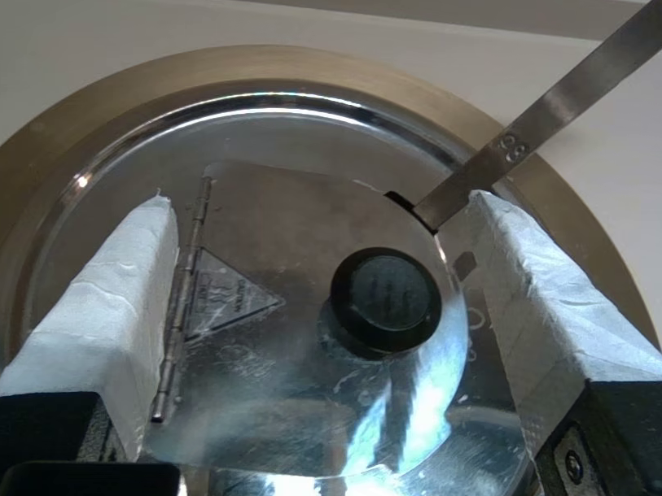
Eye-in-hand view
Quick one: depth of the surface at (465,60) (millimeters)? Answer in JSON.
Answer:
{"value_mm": 325}
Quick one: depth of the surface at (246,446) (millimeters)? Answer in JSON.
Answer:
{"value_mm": 187}
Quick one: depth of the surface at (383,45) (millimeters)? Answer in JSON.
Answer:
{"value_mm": 322}
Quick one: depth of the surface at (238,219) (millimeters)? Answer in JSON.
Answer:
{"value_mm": 234}
